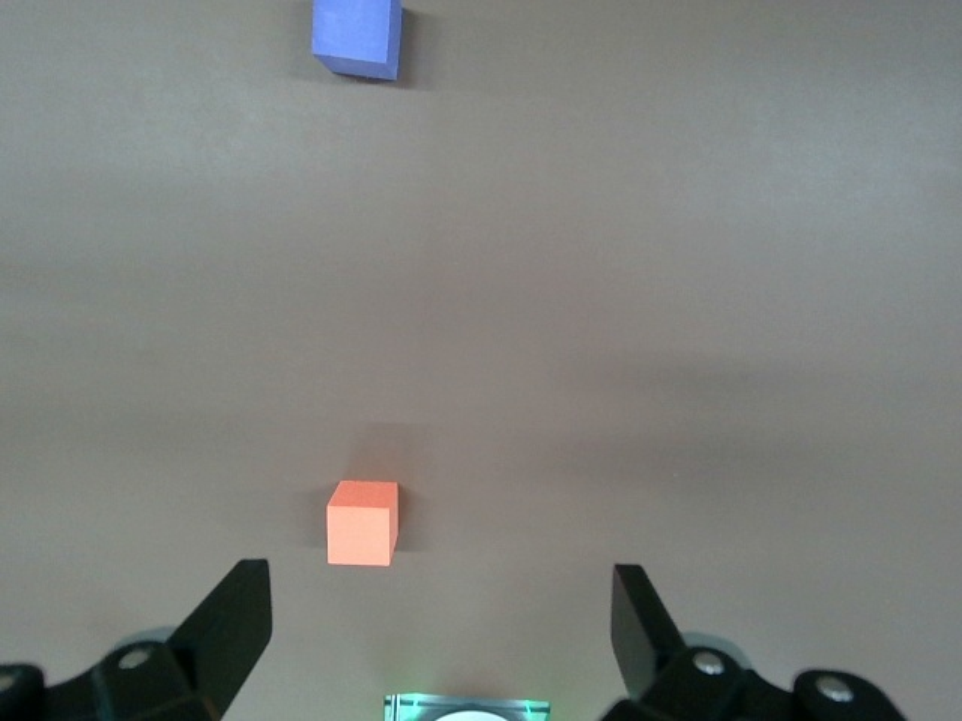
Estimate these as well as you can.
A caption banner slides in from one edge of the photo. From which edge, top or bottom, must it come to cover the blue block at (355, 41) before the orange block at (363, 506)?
Top.
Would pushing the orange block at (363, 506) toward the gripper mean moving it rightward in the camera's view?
Yes.
